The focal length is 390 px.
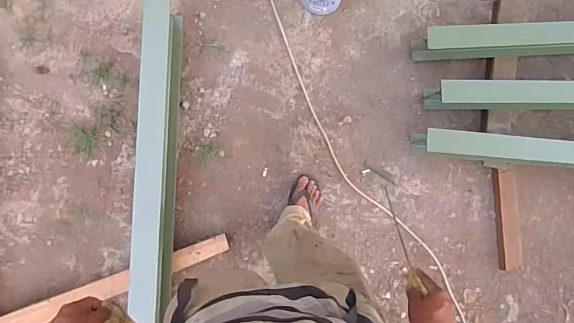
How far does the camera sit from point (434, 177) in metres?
1.420

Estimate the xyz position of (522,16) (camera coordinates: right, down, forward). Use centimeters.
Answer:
(93.1, -57.0, 144.9)

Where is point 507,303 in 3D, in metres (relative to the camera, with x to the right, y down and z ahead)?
(0.813, 0.522, 1.428)

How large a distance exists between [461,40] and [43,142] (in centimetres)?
147.1

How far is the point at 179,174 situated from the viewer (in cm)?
138.2

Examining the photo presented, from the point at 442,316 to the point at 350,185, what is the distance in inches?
30.49

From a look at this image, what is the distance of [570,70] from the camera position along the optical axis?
4.780ft

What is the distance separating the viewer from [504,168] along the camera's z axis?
1395 mm

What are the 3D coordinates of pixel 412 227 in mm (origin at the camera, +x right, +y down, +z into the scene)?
(458, 237, 1416)

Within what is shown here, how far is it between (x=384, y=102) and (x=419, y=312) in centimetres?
90.0

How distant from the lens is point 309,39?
1.414 m

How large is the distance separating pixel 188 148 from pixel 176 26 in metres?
0.418

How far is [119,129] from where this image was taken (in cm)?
137.9

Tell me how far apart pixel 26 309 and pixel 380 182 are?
1.227 metres

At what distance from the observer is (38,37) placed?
1.407 meters

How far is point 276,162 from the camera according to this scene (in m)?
1.388

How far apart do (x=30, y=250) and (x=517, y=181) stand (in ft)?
5.571

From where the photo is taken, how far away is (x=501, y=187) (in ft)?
4.610
